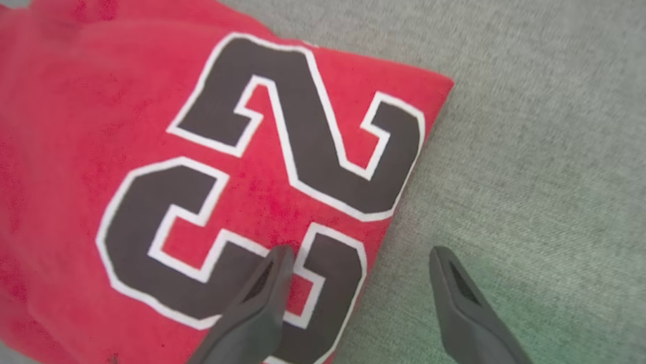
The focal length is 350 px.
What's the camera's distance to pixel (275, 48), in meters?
0.118
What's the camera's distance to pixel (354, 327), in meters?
0.121
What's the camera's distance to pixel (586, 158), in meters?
0.114
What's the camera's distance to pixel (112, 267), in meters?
0.104
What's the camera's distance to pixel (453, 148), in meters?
0.127
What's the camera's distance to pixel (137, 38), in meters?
0.133
